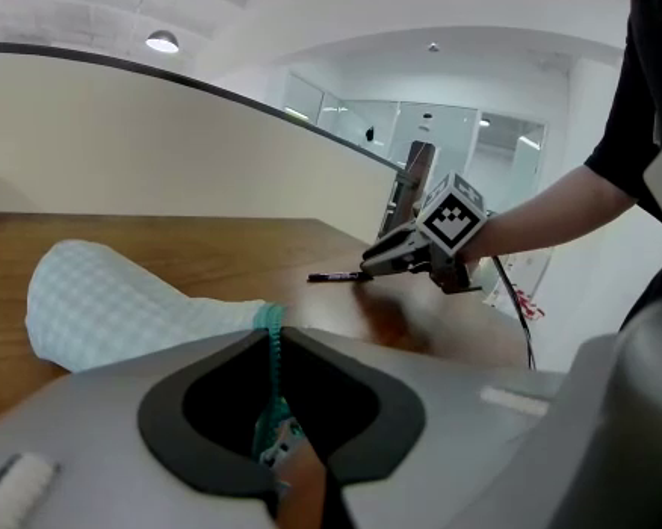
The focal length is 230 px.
Question: How far away does point (455, 82) sit from the point where this was shot?
Answer: 2.570 m

Question: Any idea how far point (204, 141) is from point (301, 209)?
Answer: 0.348 m

Question: Need depth of point (301, 209) from the camera.
Answer: 0.651 m

Question: Please give distance of point (145, 182) from point (303, 333).
Answer: 0.400 m

Question: Work out which of point (303, 333) and point (204, 141) is closer to the camera.
Answer: point (303, 333)

